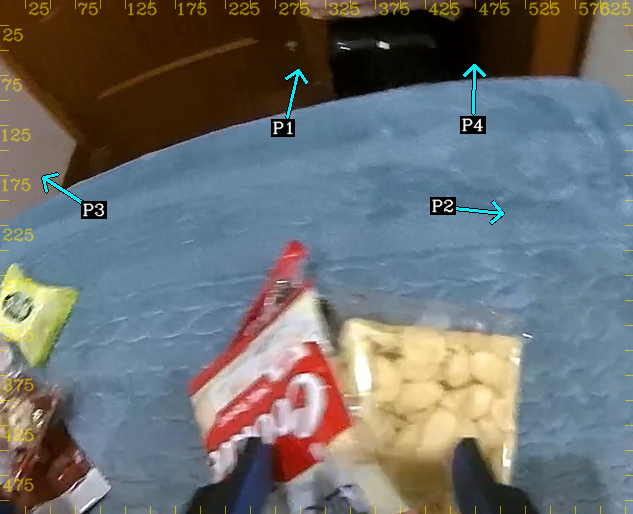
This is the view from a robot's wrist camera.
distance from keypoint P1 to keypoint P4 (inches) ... 25.9
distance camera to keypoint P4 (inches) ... 28.9
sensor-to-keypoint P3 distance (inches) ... 47.8
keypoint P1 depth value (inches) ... 49.4
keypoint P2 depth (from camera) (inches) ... 7.2
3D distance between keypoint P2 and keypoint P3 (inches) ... 56.7
